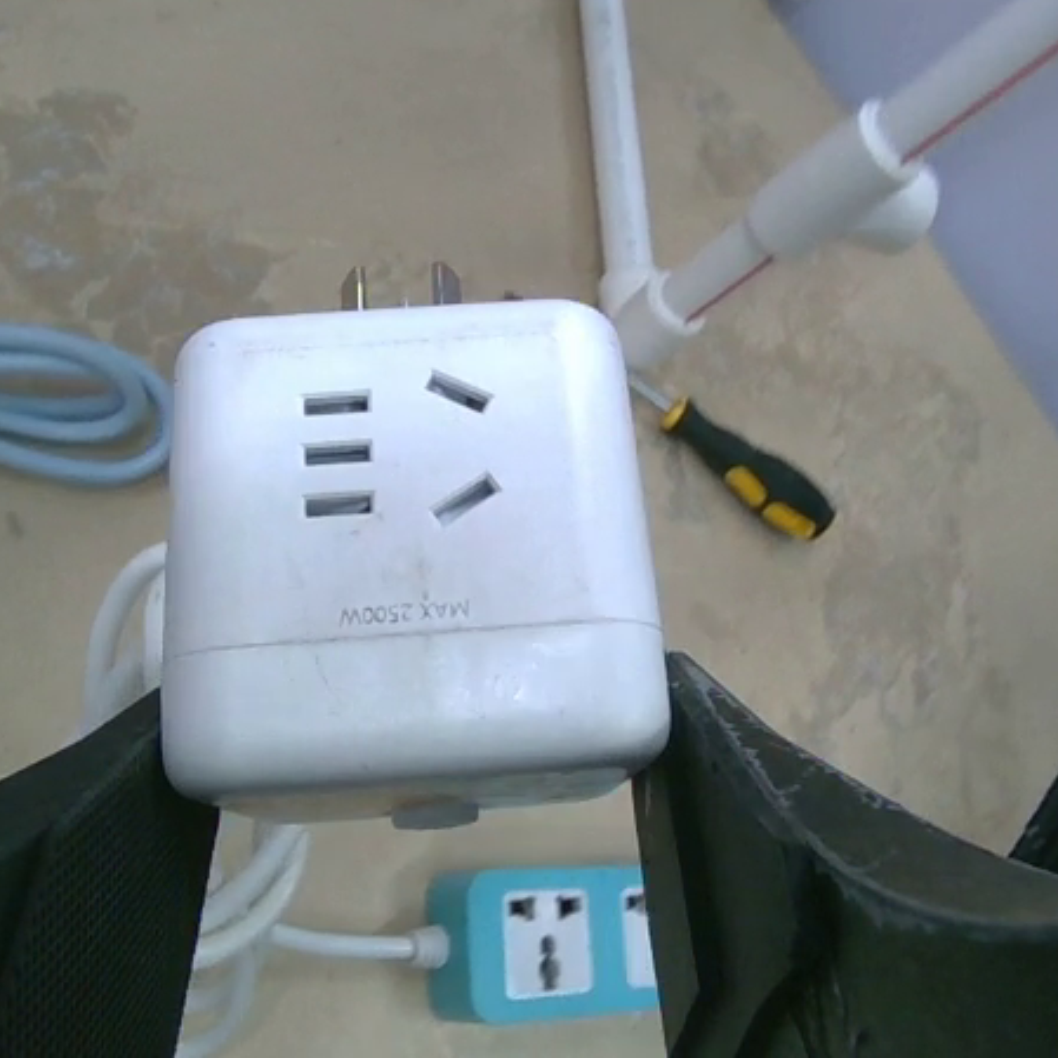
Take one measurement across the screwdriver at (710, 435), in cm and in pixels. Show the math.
Actual size ≈ 11.7 cm
Endpoints: (645, 379), (822, 531)
Size in pixels = √((822 - 645)² + (531 - 379)²) = 233 px
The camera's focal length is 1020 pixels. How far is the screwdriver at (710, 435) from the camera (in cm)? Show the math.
Distance = focal length · actual size / size in pixels = 1020 · 11.7 / 233 = 51.2 cm
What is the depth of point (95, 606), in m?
0.341
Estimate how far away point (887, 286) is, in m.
0.665
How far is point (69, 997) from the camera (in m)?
0.086
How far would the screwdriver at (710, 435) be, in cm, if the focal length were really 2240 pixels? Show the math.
Distance = focal length · actual size / size in pixels = 2240 · 11.7 / 233 = 112.5 cm
